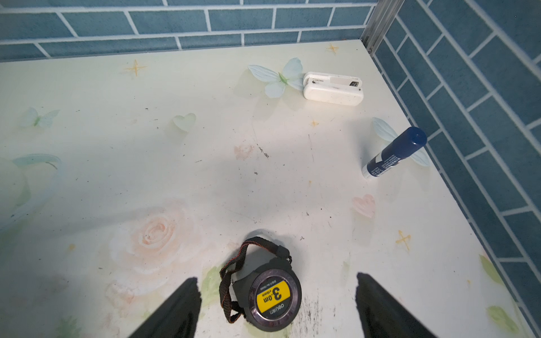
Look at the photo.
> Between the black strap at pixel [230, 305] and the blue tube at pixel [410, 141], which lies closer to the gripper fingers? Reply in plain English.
Closer one's the black strap.
